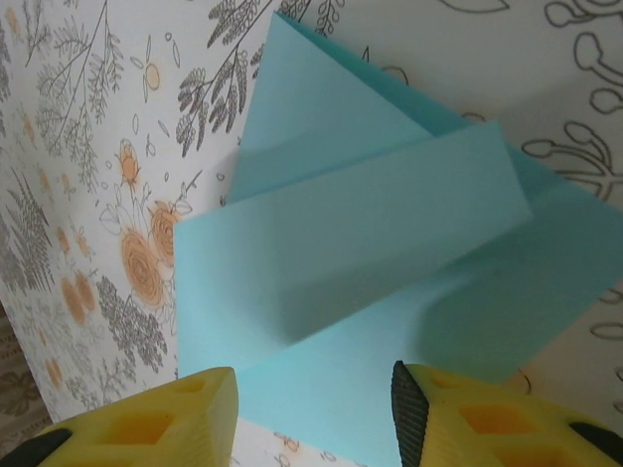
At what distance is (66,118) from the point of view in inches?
8.22

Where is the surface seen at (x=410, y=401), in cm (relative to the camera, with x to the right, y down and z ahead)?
(2.0, 3.5, 7.9)

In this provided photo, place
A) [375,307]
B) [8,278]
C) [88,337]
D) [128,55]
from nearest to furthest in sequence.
[375,307] < [128,55] < [88,337] < [8,278]

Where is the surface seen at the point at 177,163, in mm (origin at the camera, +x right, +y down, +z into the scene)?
(-51, -27, 148)

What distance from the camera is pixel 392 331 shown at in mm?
100

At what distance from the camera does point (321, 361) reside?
0.120m

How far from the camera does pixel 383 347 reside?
4.08 inches

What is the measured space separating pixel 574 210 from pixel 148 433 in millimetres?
87

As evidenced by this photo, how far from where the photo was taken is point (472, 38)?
0.071 metres

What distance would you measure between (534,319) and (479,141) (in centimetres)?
3.7

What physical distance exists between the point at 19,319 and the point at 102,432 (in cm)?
55.5

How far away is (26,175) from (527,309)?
33.9 centimetres

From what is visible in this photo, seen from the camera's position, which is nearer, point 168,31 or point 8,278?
point 168,31

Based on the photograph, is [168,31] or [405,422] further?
[168,31]

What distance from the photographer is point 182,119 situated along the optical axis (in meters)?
0.138

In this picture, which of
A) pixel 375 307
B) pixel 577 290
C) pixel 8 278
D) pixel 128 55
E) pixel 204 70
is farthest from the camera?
pixel 8 278

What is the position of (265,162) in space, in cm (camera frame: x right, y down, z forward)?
(-1.3, -2.0, 11.2)

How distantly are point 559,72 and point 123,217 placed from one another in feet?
0.622

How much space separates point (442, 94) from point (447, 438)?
0.206ft

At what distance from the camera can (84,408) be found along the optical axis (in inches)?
15.14

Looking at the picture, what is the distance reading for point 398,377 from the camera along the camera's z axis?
87 millimetres

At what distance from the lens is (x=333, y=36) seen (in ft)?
0.295

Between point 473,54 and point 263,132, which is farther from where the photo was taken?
point 263,132
